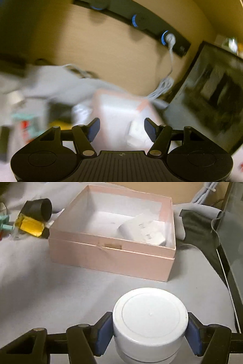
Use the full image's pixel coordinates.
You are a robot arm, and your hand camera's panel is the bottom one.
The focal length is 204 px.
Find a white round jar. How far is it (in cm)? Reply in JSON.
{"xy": [149, 324], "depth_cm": 11.4}
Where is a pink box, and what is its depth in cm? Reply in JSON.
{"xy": [113, 253], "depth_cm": 30.1}
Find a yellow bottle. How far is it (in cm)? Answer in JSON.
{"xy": [33, 224], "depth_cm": 35.3}
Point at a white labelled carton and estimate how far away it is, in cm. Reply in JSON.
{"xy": [143, 230], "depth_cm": 38.9}
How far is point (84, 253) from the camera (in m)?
0.304
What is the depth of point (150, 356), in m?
0.110
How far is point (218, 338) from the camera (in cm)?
8.2
